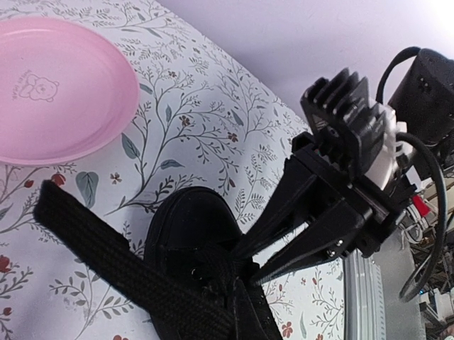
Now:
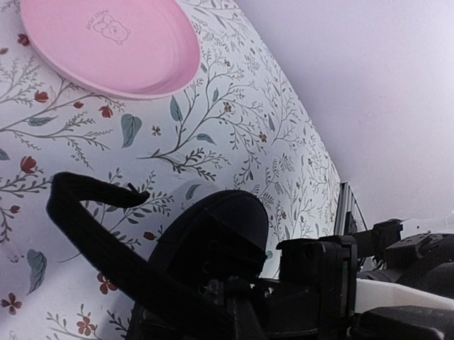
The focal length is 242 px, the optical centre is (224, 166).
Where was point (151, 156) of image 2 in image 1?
[118, 207]
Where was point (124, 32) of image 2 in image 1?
[52, 87]
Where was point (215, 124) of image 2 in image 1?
[177, 144]
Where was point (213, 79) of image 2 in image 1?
[161, 97]
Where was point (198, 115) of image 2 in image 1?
[155, 142]
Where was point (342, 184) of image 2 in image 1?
hidden
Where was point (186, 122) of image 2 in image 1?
[144, 155]
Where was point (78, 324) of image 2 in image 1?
out of view
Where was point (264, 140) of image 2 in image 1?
[235, 139]
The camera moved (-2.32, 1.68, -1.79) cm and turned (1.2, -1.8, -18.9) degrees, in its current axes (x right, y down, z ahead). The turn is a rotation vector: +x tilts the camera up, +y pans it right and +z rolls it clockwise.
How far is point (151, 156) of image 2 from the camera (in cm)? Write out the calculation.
Same point in image 1: (118, 207)
Lens distortion: too large to triangulate
Depth by eye ≈ 19.8 cm
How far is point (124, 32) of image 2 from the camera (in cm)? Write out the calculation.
Same point in image 1: (52, 87)
Lens distortion: too large to triangulate
Depth by eye ≈ 20.7 cm
